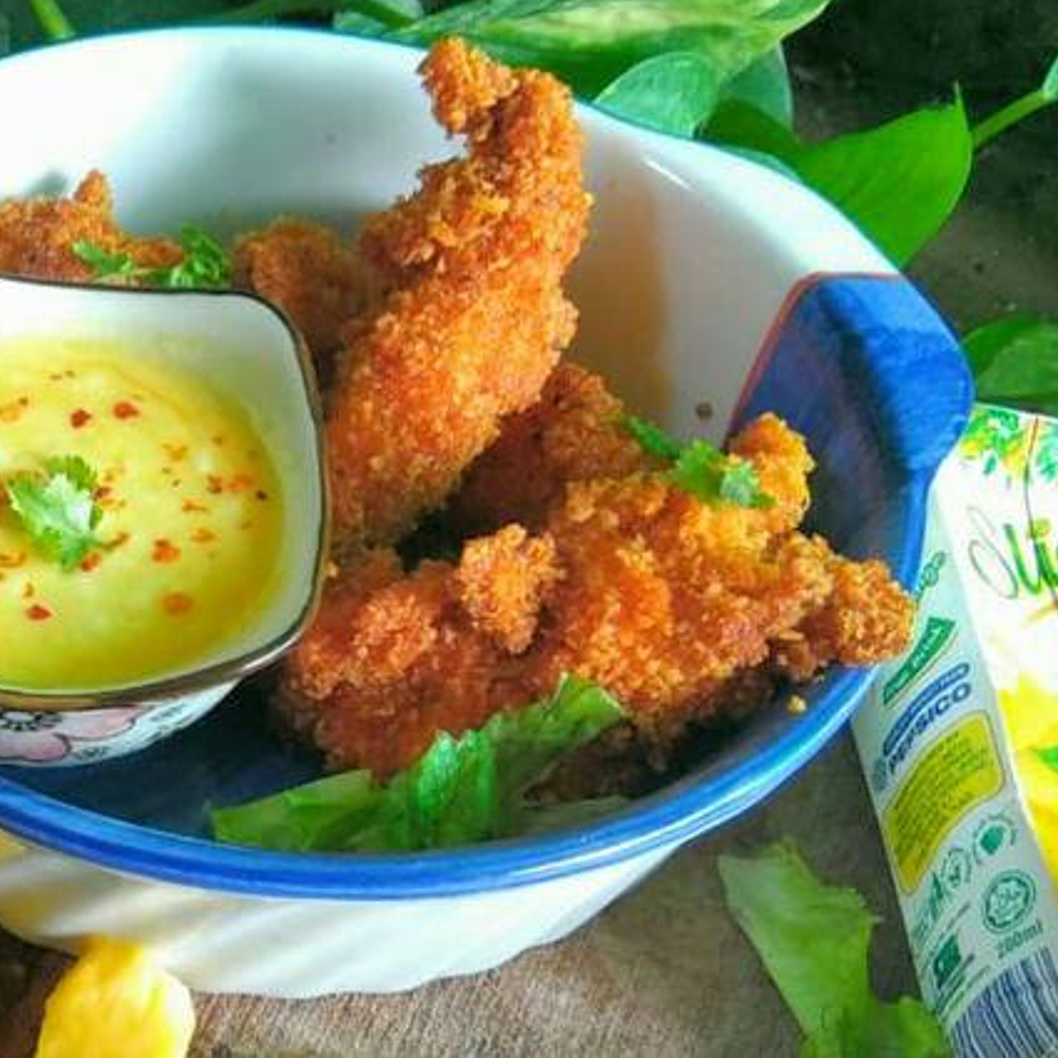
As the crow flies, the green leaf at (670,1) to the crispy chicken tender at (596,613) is 5.8 inches.
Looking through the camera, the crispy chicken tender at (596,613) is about 19.7 inches away.
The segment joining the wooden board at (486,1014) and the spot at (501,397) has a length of 4.3 inches.
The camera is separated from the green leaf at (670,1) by 23.2 inches.
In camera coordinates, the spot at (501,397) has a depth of 21.0 inches.
